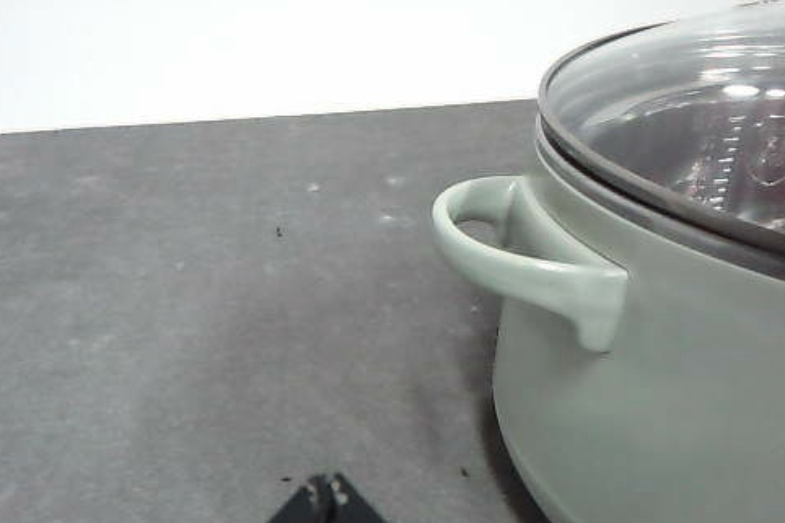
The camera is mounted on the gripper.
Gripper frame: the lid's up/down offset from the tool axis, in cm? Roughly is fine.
4 up
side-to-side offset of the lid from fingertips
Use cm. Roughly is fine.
16 right
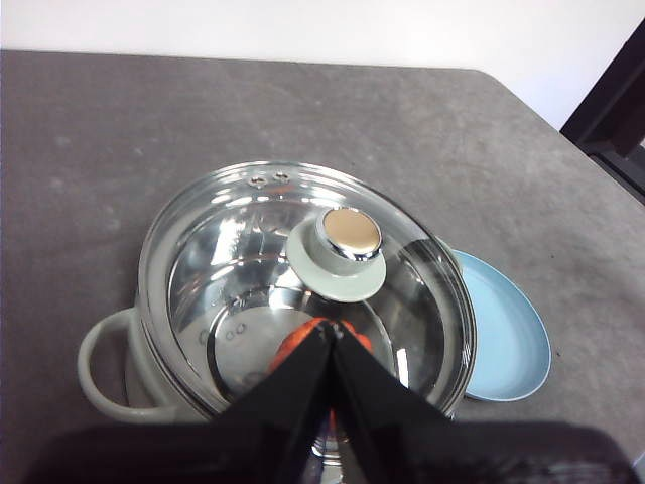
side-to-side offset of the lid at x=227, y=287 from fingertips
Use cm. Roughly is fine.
8 left
